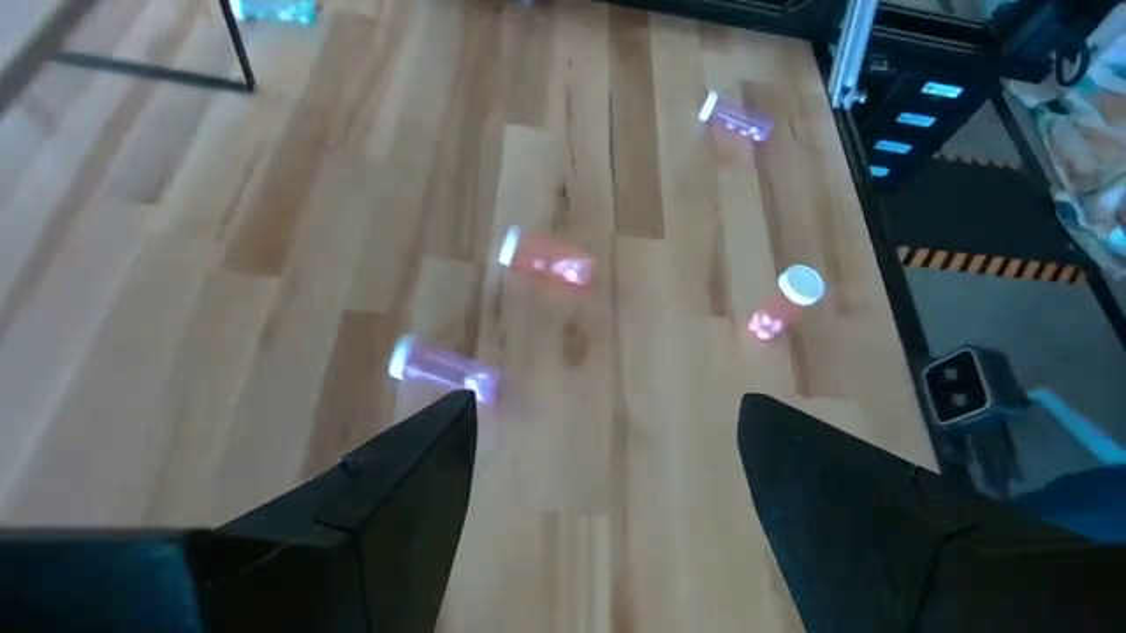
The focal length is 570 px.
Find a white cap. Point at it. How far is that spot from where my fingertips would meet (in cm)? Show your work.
Where the fingertips would meet: pixel (619, 420), depth ≈ 11.0 cm
White cap: pixel (799, 280), depth ≈ 36.5 cm
Ahead = object depth - fingertip depth = 36.5 - 11.0 = 25.5 cm
Right of the fingertips ≈ 13.9 cm
Down from the fingertips ≈ -4.5 cm
Distance = sqrt(ahead^2 + right^2 + down^2) = sqrt(25.5^2 + 13.9^2 + (-4.5)^2) = 29.4 cm
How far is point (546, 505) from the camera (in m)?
0.329
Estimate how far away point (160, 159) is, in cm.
40.3
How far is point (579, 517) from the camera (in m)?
0.329
